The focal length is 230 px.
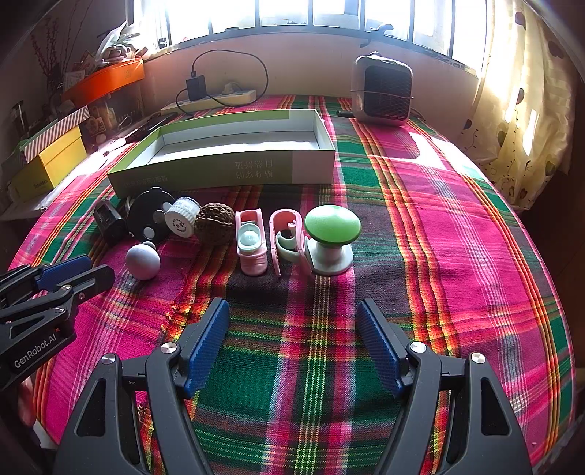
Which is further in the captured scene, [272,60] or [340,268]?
[272,60]

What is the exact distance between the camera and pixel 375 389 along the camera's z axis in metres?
0.089

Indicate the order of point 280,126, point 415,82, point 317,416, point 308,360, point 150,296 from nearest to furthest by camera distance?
point 317,416
point 308,360
point 150,296
point 280,126
point 415,82

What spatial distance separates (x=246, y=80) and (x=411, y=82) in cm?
44.5

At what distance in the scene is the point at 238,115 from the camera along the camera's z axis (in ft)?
0.940

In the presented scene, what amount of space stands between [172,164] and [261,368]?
18.8 cm

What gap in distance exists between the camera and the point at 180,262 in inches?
5.76

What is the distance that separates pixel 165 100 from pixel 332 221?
0.746m

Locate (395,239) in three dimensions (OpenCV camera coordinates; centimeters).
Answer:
(8.0, 0.1, 16.1)

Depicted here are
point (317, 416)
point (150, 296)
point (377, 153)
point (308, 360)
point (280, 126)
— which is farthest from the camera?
point (280, 126)

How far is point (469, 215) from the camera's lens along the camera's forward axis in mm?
185

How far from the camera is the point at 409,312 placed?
0.119 m

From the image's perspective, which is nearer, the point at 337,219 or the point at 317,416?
the point at 317,416

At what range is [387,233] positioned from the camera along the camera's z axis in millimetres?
166

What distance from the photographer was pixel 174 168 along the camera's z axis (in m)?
0.187

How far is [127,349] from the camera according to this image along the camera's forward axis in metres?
0.098

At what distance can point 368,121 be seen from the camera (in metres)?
0.357

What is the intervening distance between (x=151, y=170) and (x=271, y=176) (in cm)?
12.3

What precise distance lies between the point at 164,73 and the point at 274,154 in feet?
2.166

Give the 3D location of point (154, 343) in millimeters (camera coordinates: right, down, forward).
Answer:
(-81, 62, 104)

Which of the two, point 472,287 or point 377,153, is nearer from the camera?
point 472,287

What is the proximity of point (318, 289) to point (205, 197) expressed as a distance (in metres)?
0.138

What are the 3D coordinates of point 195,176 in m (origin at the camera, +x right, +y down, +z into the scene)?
(-0.092, -0.060, 0.197)
